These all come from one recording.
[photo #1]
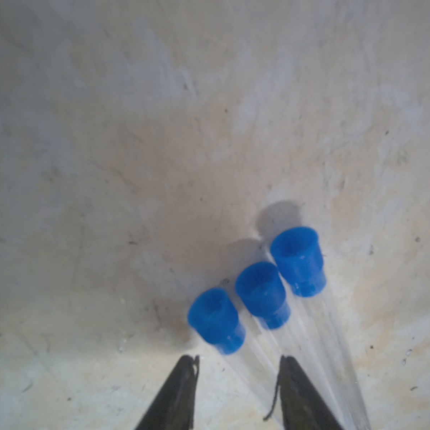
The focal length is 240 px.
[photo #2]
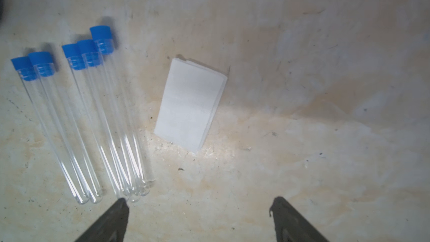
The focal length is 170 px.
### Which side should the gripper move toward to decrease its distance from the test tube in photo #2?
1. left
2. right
1

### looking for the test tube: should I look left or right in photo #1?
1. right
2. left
1

